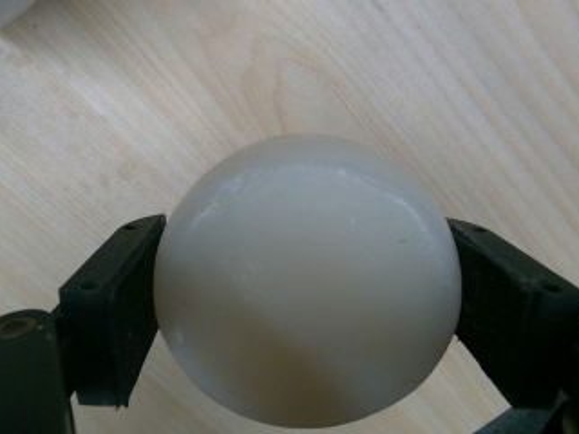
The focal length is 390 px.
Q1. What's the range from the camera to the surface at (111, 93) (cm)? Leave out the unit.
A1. 15

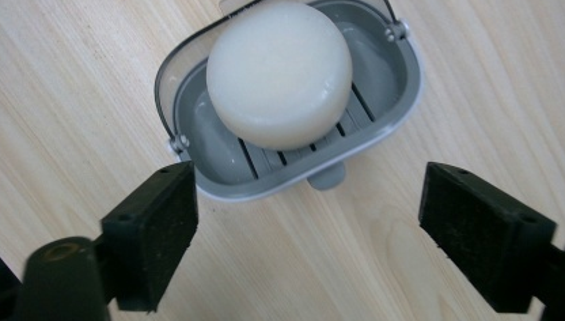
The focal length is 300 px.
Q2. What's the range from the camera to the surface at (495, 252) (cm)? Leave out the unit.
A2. 7

